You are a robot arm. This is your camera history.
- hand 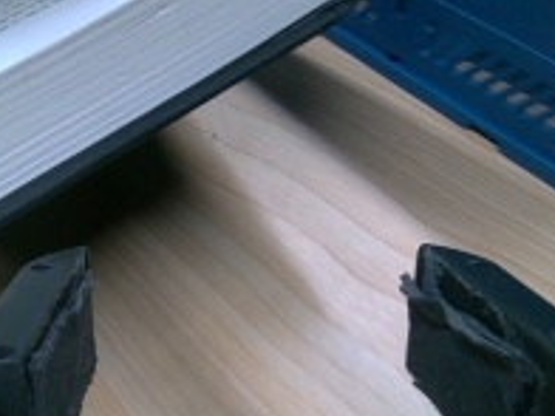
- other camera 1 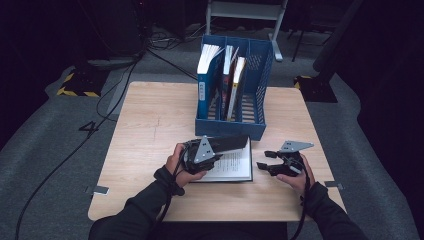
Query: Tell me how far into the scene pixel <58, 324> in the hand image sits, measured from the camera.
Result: Looks like 7.6cm.
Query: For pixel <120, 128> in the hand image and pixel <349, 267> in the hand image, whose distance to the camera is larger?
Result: Pixel <349, 267> in the hand image, it's more distant.
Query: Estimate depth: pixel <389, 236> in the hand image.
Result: It's 17.8cm away.
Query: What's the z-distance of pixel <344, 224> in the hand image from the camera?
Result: About 18.0cm from the camera.
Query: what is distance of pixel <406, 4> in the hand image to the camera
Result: Somewhere near 20.0cm.
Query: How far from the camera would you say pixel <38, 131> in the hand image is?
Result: Approximately 11.5cm.
